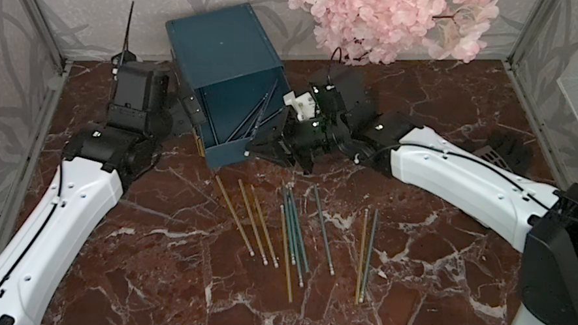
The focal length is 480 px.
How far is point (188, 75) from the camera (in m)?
0.896
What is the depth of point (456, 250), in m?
0.911
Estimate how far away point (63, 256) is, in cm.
47.2
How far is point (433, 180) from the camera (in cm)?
56.6
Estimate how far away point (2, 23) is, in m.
1.036
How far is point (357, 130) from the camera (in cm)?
64.6
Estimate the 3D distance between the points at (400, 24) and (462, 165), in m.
0.253
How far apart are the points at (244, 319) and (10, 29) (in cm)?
78.7
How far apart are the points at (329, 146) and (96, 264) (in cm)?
51.1
